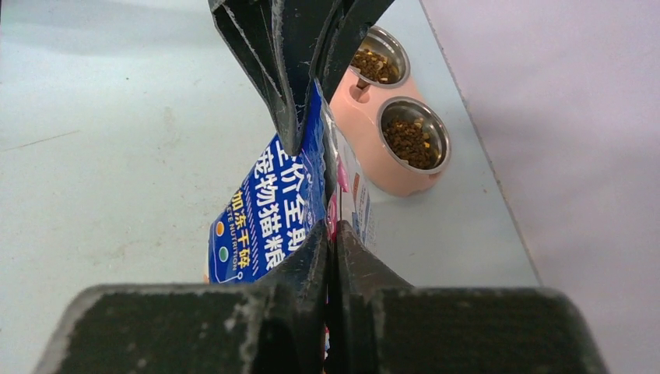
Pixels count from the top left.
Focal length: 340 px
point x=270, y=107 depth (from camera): 17.5 centimetres
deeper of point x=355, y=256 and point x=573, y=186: point x=573, y=186
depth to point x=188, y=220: 38.4 centimetres
